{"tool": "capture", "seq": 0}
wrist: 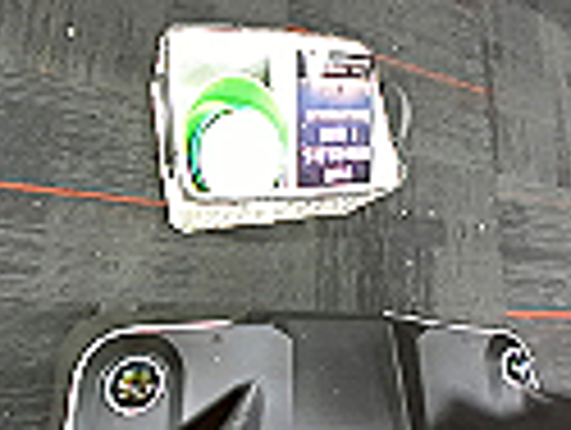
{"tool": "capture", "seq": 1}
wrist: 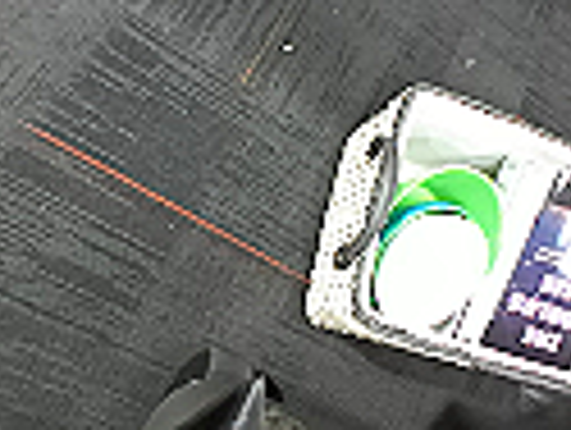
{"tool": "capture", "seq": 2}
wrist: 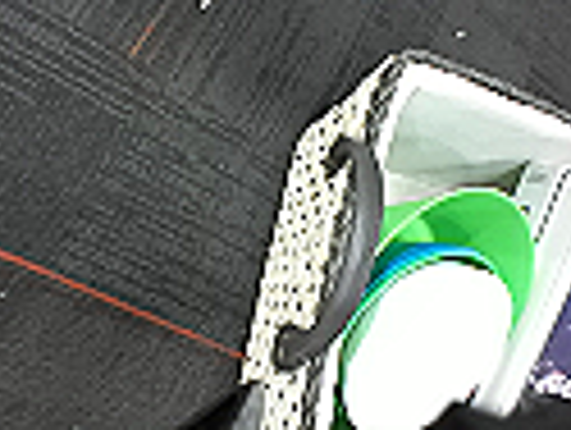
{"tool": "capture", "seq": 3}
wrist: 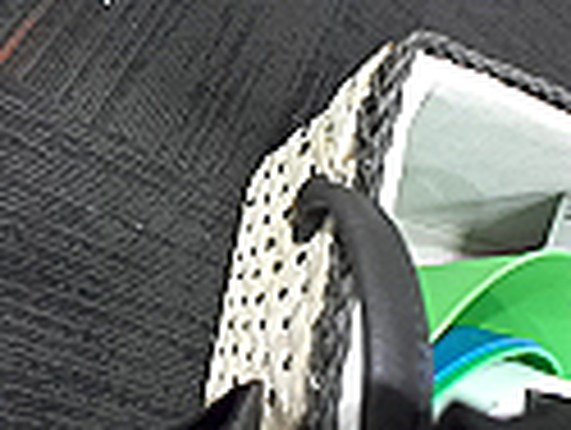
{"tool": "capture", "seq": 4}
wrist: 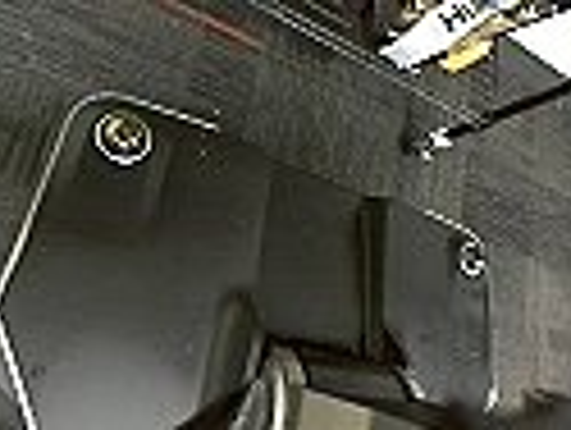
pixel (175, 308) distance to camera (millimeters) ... 429
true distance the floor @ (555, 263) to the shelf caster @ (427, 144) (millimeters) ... 647
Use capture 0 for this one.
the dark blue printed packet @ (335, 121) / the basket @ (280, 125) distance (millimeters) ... 100
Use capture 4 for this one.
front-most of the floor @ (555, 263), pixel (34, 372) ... pixel (34, 372)
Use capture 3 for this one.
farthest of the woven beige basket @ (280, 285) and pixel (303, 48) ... pixel (303, 48)
